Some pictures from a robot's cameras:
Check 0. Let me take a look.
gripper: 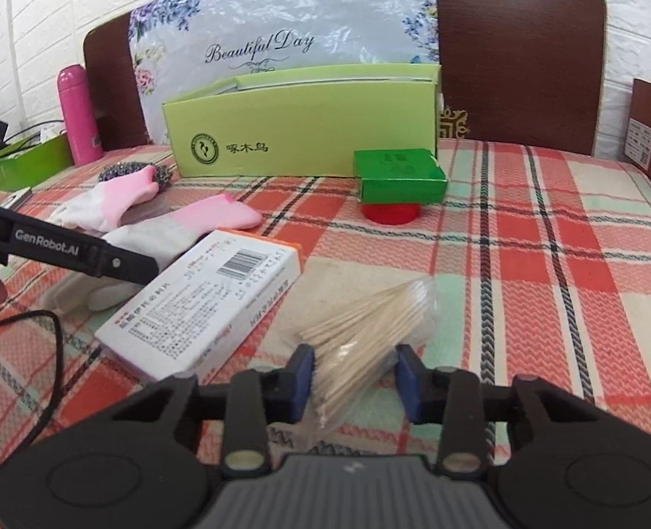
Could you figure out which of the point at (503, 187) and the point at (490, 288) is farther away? I think the point at (503, 187).
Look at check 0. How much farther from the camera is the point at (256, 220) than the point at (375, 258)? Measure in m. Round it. My estimate is 0.04 meters.
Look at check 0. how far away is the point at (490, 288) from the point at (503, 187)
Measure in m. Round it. roughly 0.14 meters
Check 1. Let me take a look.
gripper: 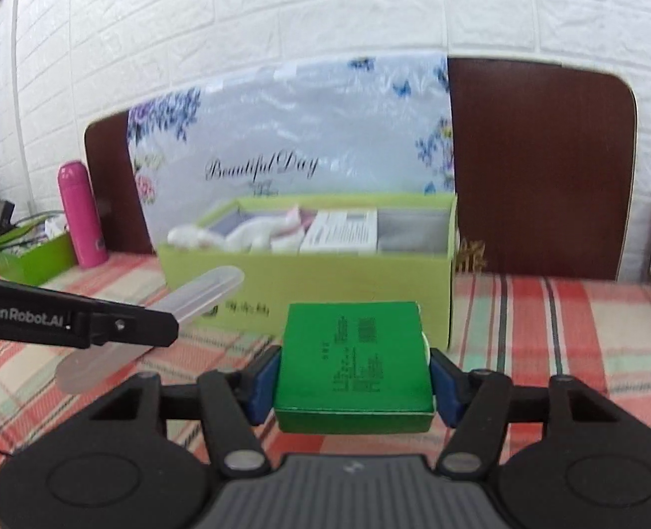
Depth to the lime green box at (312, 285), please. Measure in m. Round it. Roughly 0.30 meters from the viewpoint.
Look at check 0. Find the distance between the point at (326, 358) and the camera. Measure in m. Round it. About 0.13 meters from the camera.
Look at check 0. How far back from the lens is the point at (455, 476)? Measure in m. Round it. I'd say 0.05 meters.
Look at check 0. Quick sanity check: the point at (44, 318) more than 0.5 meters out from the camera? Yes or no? No.
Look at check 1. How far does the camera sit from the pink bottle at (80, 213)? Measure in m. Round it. 0.57 meters, roughly.
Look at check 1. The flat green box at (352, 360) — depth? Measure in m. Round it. 0.13 meters.
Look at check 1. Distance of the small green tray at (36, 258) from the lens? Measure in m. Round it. 0.53 meters.
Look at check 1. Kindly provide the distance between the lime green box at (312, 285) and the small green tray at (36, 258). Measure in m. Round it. Best guess: 0.57 meters.
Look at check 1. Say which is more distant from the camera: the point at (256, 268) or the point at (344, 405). That would be the point at (256, 268).
